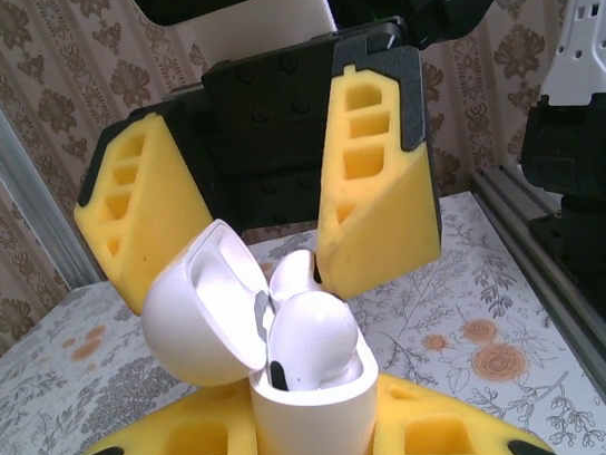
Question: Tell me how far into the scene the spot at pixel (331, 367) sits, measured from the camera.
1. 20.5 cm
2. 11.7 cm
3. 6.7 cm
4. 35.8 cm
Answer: 3

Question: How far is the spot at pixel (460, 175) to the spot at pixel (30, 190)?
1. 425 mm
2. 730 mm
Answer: 2

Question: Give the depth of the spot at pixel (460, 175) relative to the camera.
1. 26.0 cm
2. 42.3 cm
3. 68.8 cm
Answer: 3

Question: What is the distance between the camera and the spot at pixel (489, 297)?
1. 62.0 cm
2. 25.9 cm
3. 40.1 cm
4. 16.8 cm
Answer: 3

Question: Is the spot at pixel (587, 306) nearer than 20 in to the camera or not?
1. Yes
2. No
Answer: 1

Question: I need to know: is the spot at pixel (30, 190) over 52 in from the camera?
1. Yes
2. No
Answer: 2

